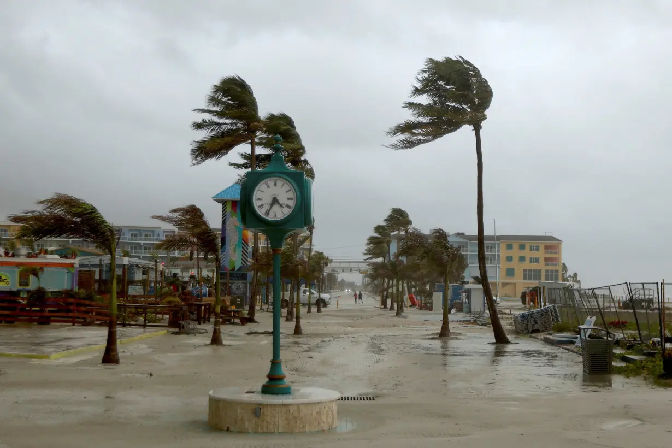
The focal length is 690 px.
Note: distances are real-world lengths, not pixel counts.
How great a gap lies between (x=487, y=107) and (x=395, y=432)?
662 inches

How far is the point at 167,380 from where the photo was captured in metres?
12.8

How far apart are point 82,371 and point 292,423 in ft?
24.0

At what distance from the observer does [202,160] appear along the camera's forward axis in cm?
3322

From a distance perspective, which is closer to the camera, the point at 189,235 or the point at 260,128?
the point at 189,235

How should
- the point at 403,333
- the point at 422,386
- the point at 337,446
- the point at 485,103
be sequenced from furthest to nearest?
1. the point at 403,333
2. the point at 485,103
3. the point at 422,386
4. the point at 337,446

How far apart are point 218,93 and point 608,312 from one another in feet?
65.2

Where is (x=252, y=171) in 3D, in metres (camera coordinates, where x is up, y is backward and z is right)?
(0.69, -9.14, -1.11)

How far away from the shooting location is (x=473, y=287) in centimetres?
5219

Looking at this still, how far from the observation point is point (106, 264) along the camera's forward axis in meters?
36.8

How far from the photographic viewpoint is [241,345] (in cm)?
2111

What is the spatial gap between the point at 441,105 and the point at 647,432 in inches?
654

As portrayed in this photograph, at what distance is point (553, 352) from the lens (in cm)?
1983

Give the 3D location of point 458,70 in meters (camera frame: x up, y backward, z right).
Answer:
(5.01, -22.52, 3.99)

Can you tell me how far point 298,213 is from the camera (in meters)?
9.05

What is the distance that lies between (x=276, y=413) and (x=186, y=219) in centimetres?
1332

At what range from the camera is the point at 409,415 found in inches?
380

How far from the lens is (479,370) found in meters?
15.3

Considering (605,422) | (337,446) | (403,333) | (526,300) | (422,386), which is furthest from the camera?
(526,300)

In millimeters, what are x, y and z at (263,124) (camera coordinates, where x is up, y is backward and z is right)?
(4697, -32438, -3436)

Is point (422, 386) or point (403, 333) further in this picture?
point (403, 333)

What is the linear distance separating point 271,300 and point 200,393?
2454 inches

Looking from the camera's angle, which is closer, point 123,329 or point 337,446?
point 337,446
